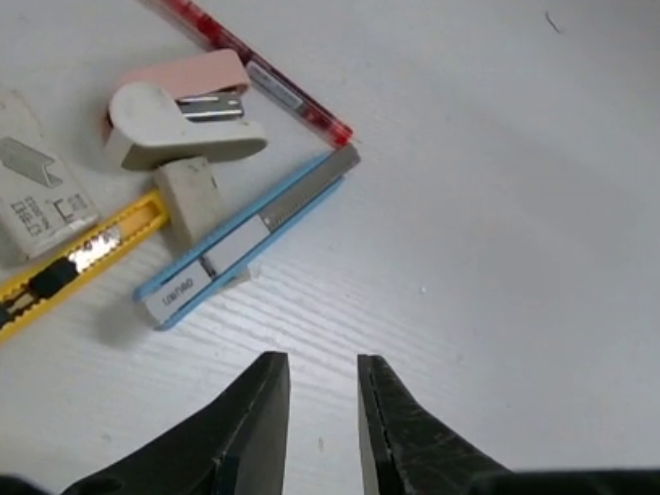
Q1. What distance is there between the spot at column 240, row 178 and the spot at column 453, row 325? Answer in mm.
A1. 130 mm

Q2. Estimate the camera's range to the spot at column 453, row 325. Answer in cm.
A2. 32.1 cm

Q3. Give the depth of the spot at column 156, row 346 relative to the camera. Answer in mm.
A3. 245 mm

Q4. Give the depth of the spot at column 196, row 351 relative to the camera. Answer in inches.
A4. 9.9 in

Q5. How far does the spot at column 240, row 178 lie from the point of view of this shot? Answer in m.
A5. 0.280 m

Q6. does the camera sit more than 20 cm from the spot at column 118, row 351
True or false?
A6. True

